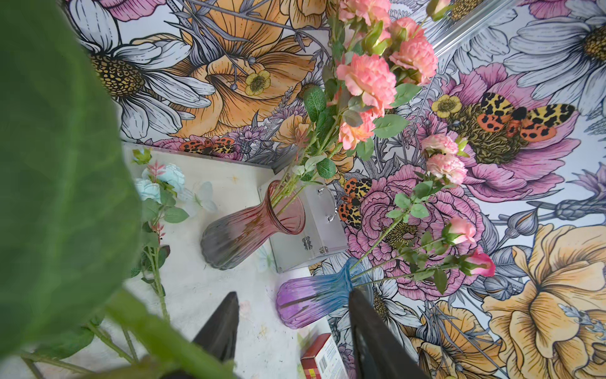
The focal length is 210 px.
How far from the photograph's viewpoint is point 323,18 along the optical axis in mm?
393

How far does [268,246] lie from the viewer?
0.613 metres

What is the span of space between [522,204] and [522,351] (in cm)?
31.3

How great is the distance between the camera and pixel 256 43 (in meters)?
0.382

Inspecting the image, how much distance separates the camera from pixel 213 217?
51.7 centimetres

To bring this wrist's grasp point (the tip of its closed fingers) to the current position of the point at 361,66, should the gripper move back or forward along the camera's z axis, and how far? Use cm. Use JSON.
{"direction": "forward", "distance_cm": 13.6}

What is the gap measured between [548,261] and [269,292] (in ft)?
2.079

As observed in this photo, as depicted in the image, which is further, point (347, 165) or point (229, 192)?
point (347, 165)

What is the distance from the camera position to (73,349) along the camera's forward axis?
262mm

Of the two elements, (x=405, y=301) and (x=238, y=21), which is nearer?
(x=238, y=21)

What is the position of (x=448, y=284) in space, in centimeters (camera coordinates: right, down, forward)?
(40.3, 25.1, 56.2)

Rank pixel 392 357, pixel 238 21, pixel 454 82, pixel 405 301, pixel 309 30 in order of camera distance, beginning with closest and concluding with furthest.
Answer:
pixel 392 357 < pixel 238 21 < pixel 309 30 < pixel 454 82 < pixel 405 301

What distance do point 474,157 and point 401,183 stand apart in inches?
7.08

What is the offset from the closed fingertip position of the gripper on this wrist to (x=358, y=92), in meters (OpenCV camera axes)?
(0.070, -0.147, 0.145)

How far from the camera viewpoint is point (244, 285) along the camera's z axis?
49.6cm

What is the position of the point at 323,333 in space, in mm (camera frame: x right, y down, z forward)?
(80, 414, 628)

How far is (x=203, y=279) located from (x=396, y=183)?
0.564m

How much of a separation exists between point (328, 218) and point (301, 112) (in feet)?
0.972

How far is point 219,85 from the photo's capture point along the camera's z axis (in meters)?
0.424

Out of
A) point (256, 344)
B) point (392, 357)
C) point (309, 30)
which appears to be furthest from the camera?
point (256, 344)

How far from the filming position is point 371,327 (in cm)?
7.6

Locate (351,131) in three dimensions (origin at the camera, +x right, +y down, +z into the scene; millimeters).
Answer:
(72, -65, 282)

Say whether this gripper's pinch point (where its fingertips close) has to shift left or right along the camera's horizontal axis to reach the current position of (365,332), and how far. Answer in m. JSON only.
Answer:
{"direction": "right", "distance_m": 0.026}

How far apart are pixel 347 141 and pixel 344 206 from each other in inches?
18.35

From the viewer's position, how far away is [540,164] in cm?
47.5

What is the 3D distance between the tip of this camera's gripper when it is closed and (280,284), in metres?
0.535

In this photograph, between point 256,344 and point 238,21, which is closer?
point 238,21
